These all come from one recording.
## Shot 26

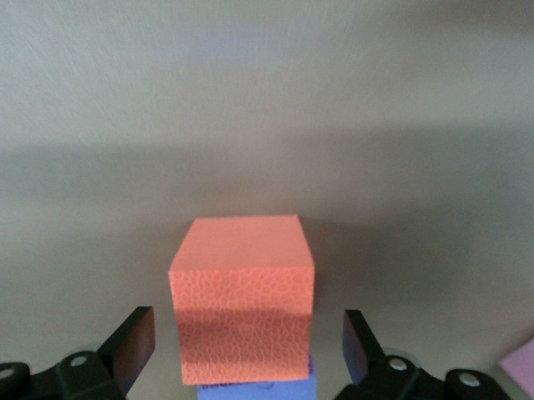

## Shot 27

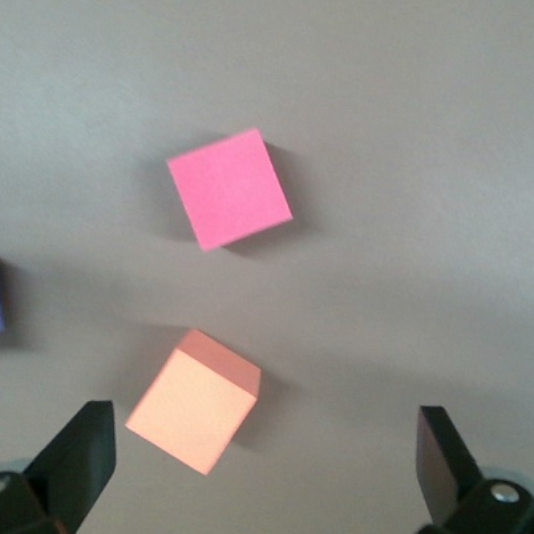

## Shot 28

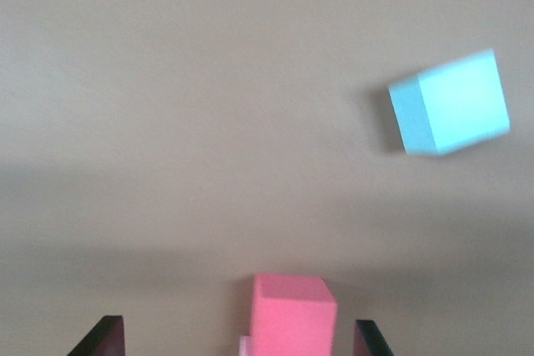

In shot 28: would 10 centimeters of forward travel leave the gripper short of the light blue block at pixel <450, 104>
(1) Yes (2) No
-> 1
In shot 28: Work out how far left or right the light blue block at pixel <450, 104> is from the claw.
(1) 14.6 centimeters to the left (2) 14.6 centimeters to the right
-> 2
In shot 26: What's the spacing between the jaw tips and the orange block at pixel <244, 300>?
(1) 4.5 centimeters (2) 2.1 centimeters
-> 1
